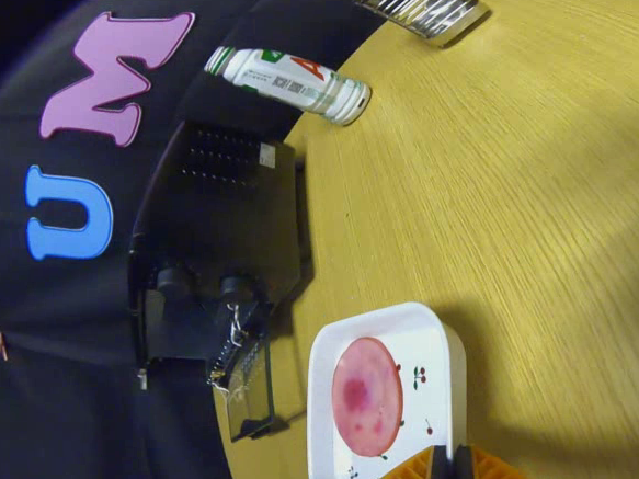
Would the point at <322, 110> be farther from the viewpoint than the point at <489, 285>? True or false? true
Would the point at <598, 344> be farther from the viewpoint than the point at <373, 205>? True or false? false
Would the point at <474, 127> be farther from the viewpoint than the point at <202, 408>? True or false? false
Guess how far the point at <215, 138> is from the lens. approximately 449 mm
